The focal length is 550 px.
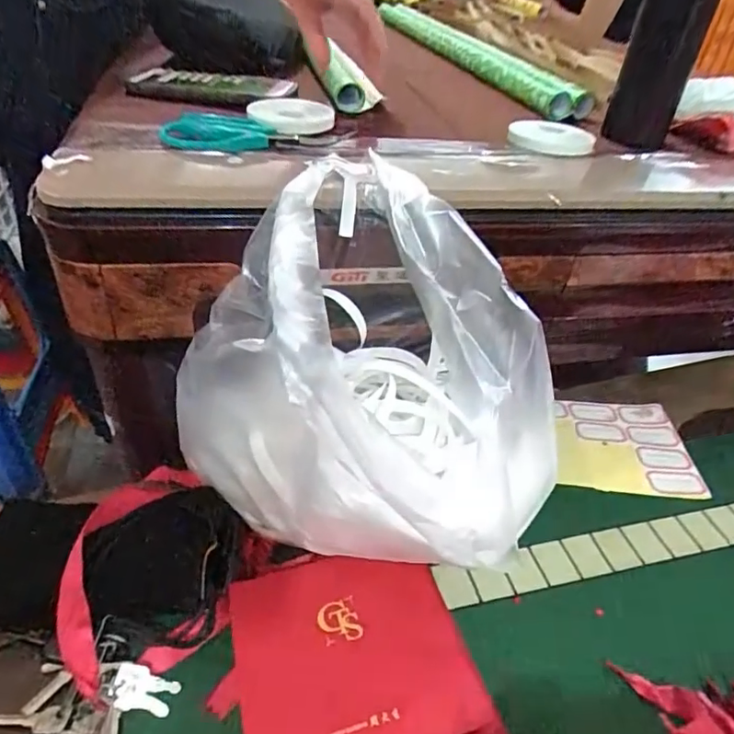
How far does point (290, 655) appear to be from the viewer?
1.186 feet

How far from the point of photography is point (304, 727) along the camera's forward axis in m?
0.325

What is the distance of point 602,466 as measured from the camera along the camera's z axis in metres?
0.560

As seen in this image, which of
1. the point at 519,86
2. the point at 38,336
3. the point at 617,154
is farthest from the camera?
the point at 38,336

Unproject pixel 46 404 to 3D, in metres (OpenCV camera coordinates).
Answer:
(-0.654, 0.076, 1.130)

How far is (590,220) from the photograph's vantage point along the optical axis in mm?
451

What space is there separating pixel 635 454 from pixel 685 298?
0.166m

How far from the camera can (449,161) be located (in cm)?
48.3

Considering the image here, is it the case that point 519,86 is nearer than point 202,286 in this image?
No

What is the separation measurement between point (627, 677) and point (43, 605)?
1.398 feet

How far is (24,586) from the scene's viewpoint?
409mm

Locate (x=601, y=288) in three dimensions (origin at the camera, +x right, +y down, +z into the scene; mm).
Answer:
(205, -69, 485)

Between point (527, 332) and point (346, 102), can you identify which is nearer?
point (527, 332)

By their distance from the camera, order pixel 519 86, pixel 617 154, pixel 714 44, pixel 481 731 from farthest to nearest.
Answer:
pixel 714 44
pixel 519 86
pixel 617 154
pixel 481 731

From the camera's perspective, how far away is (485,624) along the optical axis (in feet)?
1.407

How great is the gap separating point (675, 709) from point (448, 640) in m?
0.169

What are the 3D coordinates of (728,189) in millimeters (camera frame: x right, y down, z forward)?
(314, -154, 481)

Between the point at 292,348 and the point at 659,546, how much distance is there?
1.384ft

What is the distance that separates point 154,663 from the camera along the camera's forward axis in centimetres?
38.5

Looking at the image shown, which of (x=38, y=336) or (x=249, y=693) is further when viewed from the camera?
(x=38, y=336)

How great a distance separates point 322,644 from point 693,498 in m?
0.388

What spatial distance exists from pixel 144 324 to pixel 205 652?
245 mm

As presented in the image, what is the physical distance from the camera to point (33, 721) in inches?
14.03
